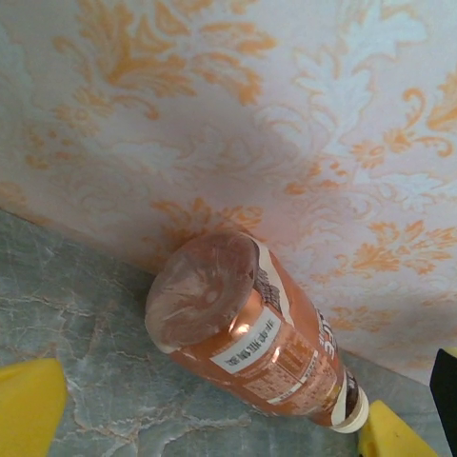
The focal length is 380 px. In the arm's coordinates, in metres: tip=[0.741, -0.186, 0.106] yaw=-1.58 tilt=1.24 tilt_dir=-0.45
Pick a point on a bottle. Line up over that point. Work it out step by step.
Bottle: pixel (230, 316)
Where the gripper would land: (79, 399)
Gap right in the picture ≈ 0.016 m
Gap up in the picture ≈ 0.023 m
Picture right, in the arm's axes = (cos(yaw), sin(yaw)) = (cos(-1.58), sin(-1.58)) = (-0.009, -1.000)
Picture up, in the arm's axes = (-sin(yaw), cos(yaw)) = (1.000, -0.009)
Move = gap right * picture right + gap up * picture up = 0.016 * (-0.009, -1.000) + 0.023 * (1.000, -0.009) = (0.023, -0.016) m
Target = tip + move = (0.741, -0.186) + (0.023, -0.016) = (0.764, -0.202) m
Length of the move = sqrt(0.023^2 + (-0.016)^2) = 0.028 m
Lined up before moving (within 0.02 m)? 0.028 >= 0.02, so no
